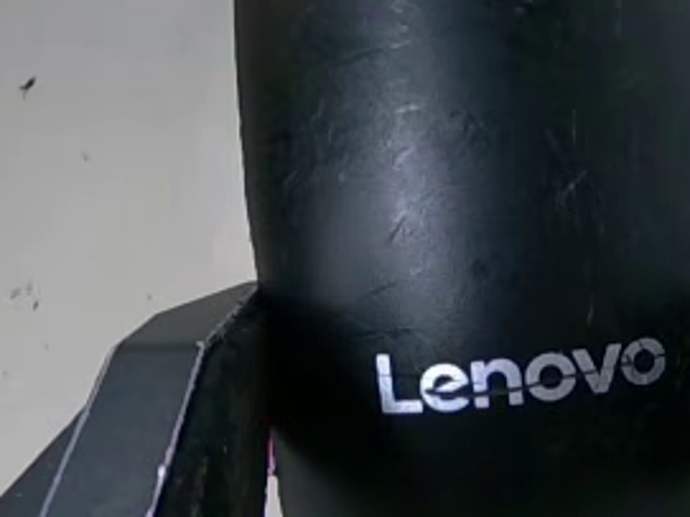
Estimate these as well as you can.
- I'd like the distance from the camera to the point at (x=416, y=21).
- 98 mm from the camera.
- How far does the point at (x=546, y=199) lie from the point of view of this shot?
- Roughly 90 mm.
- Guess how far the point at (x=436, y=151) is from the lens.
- I'd say 93 mm.
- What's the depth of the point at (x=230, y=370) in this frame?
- It's about 85 mm away.
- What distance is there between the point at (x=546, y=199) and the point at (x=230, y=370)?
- 32 mm or so.
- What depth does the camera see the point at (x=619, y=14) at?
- The camera is 98 mm from the point at (x=619, y=14).
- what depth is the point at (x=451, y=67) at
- It's about 95 mm away.
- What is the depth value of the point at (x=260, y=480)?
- The depth is 93 mm.
